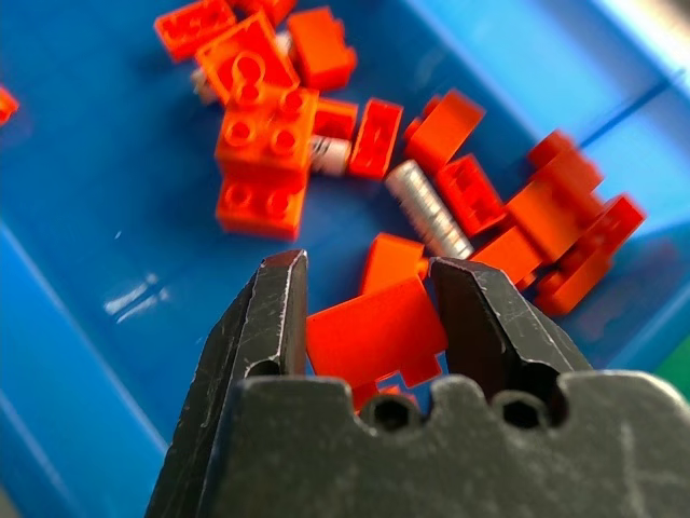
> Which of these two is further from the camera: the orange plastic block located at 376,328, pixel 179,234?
Pixel 179,234.
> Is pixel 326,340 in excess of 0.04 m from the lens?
Yes.
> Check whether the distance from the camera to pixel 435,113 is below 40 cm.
Yes.
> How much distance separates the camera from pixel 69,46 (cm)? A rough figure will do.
About 19 cm.
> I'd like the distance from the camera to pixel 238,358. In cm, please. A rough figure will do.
About 6 cm.
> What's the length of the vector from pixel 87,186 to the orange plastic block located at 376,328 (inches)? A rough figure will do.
About 6 in.
